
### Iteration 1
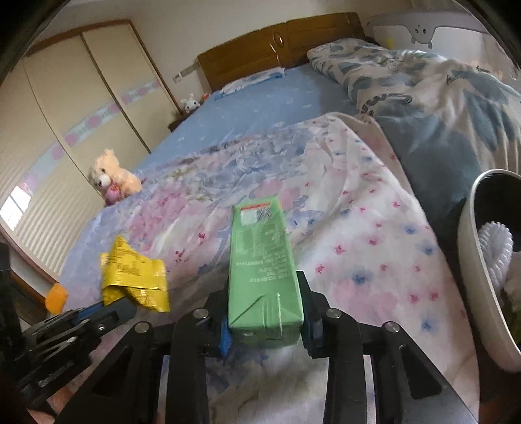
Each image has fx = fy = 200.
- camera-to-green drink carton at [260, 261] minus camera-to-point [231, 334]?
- Roughly 2.1 centimeters farther from the camera.
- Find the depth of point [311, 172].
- I'd estimate 21.5 centimeters.
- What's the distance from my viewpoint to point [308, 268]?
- Approximately 14.1 centimeters.
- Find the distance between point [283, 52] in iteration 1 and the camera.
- Its depth is about 146.0 centimeters.

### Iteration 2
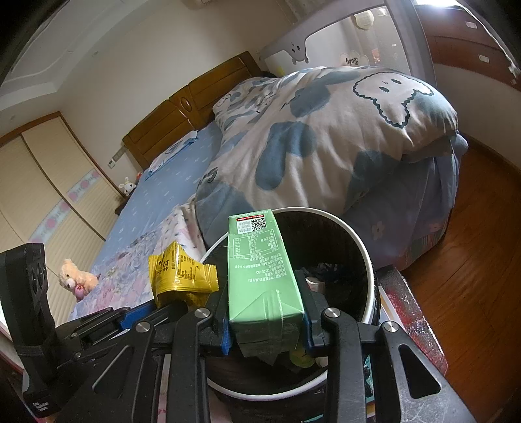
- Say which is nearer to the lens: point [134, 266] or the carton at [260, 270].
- The carton at [260, 270] sits closer.
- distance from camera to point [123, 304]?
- Depth: 31.2 centimeters.
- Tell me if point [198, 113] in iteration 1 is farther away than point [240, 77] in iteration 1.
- No.
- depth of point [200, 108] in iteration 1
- The depth is 146.0 centimeters.
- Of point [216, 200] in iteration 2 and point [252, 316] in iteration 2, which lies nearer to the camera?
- point [252, 316] in iteration 2
